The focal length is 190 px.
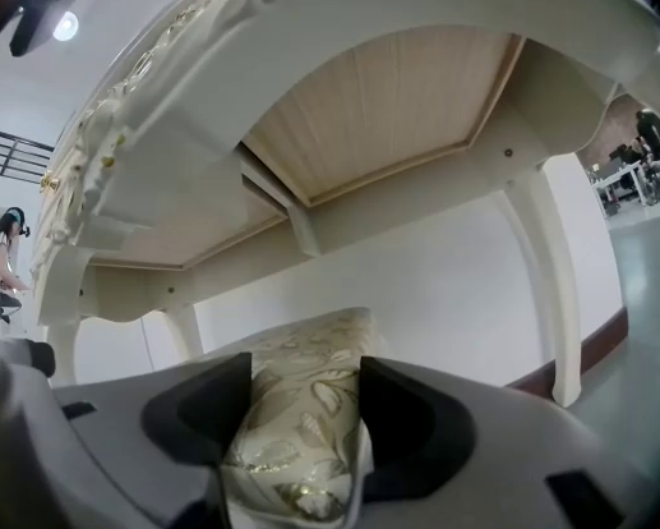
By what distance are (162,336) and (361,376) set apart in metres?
1.14

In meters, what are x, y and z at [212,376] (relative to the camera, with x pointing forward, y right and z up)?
(0.059, -0.044, -0.044)

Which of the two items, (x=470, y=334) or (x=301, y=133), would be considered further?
(x=470, y=334)

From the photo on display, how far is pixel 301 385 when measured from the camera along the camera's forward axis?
0.281 ft

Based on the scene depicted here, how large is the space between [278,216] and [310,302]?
0.740 feet

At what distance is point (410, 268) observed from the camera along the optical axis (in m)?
0.41

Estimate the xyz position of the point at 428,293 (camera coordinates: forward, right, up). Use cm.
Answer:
(41.4, 22.1, -6.4)

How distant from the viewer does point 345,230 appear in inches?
13.94

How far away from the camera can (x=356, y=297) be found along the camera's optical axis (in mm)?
440

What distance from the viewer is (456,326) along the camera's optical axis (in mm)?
412

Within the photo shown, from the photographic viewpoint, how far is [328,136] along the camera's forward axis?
0.623ft

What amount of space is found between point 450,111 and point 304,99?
0.646ft

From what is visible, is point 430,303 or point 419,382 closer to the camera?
point 419,382

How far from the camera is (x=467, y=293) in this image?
396 millimetres

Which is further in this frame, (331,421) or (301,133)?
(301,133)

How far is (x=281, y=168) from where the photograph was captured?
0.680ft

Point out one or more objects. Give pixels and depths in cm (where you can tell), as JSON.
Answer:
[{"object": "table", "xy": [390, 193], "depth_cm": 33.6}, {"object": "person", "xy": [1, 268]}]

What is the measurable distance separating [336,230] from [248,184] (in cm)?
18.5
